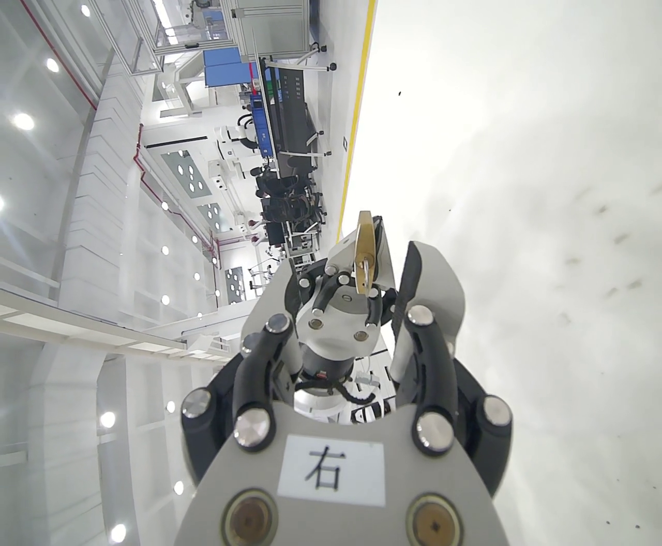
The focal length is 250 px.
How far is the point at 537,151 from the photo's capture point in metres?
0.15

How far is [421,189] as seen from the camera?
0.28 meters

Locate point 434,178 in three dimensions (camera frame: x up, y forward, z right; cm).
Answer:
(8.2, 25.1, 10.3)

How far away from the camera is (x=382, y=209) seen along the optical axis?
0.38 meters

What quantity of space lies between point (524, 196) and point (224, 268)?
6.74m

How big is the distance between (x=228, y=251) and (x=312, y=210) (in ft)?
10.23

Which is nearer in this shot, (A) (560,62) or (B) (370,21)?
(A) (560,62)

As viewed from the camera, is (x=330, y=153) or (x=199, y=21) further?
(x=330, y=153)

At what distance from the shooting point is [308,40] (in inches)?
94.78

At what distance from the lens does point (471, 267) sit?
0.23 m

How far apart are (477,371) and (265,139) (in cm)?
296.7

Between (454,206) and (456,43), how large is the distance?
0.423 ft

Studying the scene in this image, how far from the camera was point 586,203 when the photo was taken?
12.9cm

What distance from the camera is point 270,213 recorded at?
430.2 centimetres

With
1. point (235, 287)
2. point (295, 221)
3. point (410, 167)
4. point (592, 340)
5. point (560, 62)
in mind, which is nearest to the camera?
point (560, 62)

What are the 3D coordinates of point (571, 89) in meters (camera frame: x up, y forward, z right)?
(0.090, 0.121, 0.126)

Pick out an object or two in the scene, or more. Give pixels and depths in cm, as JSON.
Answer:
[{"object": "small silver key", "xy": [366, 275], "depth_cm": 16.1}, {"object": "padlock", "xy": [363, 235], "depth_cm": 16.0}]

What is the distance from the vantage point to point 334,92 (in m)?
2.39
